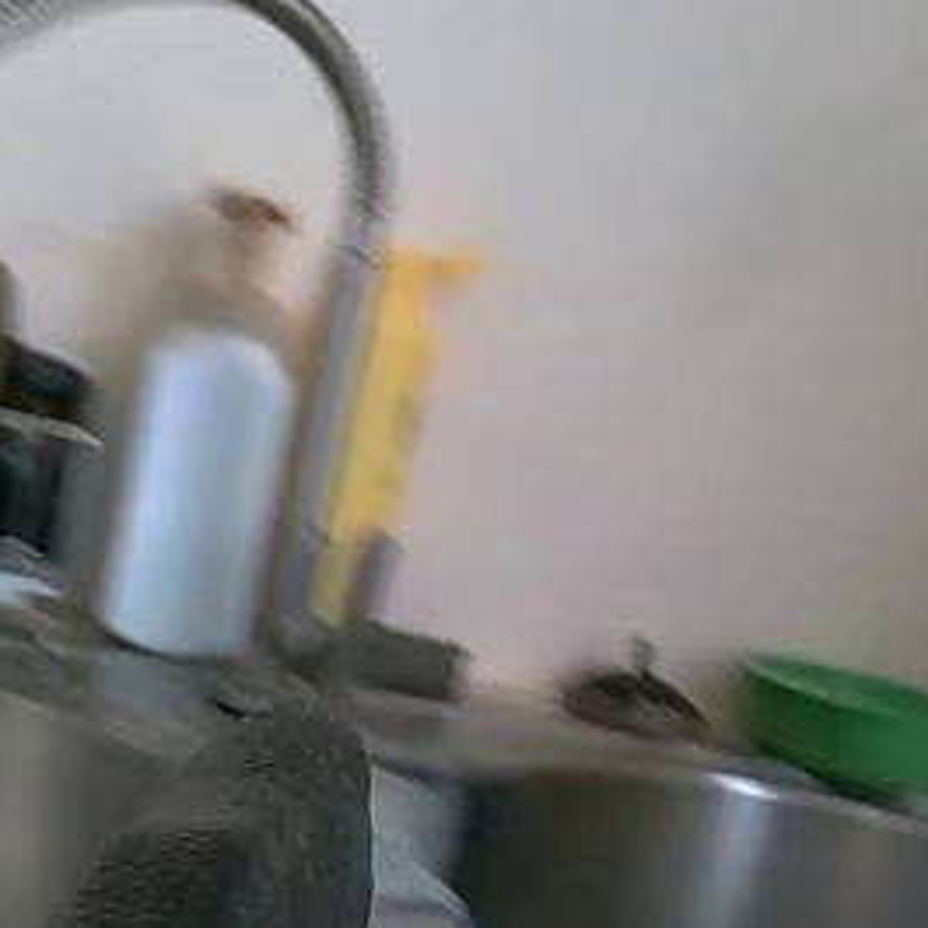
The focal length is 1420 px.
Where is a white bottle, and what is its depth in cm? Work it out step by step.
Position in the image: (197, 488)
Opposite edges: (167, 654), (253, 196)
Apparent size = √((253 − 167)² + (654 − 196)²) = 466 px
Physical size ≈ 19.0 cm
Distance = focal length × physical size / apparent size = 1420 × 19.0 / 466 = 57.9 cm
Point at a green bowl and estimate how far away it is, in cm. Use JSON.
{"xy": [838, 702], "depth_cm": 69.6}
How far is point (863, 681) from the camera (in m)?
0.81
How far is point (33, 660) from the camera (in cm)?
53.9
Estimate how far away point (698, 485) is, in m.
0.77
